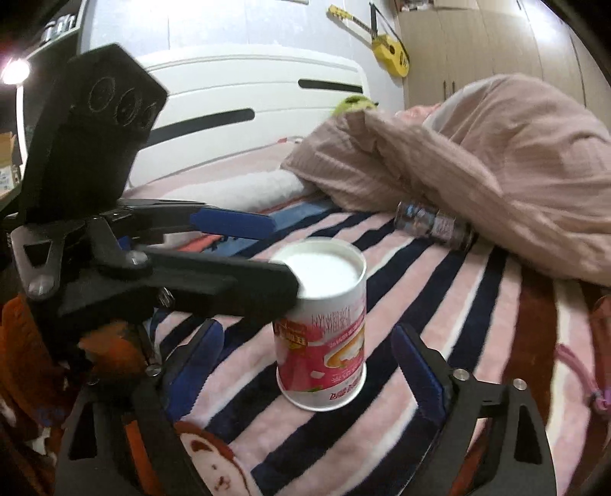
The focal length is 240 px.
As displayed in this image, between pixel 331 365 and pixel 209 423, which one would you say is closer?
pixel 331 365

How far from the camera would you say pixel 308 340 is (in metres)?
0.128

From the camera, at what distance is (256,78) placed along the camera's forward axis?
29.67 inches

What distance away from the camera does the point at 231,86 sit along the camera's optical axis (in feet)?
2.312

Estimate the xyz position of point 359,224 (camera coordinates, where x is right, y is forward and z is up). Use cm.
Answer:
(10.4, 43.8, 6.6)

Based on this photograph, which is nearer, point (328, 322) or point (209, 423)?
point (328, 322)

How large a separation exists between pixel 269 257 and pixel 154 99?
28.8 centimetres

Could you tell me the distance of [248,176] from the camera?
0.499m

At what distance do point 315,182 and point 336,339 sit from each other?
439mm

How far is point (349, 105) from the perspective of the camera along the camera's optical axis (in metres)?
1.018

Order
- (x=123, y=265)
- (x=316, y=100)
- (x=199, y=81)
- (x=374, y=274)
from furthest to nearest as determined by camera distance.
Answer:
(x=316, y=100), (x=199, y=81), (x=374, y=274), (x=123, y=265)

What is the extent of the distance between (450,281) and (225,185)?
442 millimetres

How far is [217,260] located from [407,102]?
238.1 centimetres

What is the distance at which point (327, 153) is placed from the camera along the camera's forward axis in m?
0.470

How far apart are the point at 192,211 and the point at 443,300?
285mm

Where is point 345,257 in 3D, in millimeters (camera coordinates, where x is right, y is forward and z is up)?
(24, 141, 1)

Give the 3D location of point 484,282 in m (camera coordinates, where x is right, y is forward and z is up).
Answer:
(0.256, 0.262, -0.032)

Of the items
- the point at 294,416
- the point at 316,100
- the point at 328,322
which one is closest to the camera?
the point at 328,322

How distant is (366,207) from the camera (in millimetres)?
484

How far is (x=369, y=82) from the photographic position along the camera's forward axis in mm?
1324

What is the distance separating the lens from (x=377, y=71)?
133.4 cm

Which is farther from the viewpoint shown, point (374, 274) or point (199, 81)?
point (199, 81)

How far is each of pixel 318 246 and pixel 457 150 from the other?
12.77 inches
